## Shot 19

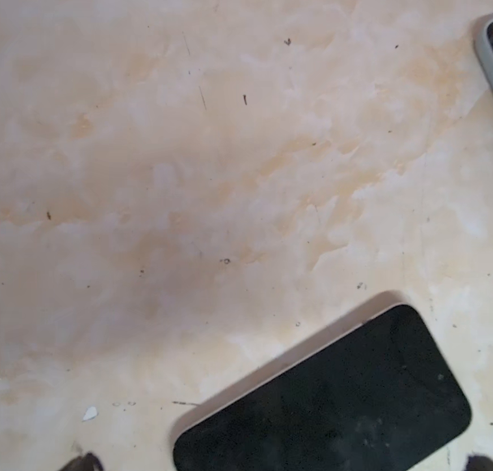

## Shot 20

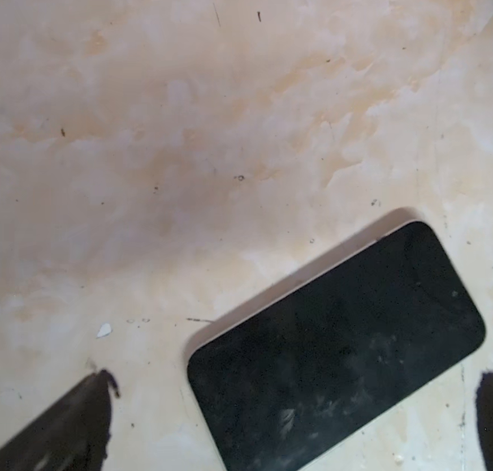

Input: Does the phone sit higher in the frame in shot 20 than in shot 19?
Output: yes
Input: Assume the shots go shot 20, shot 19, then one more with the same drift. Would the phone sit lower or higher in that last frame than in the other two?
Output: lower
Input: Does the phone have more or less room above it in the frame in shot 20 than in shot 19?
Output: less
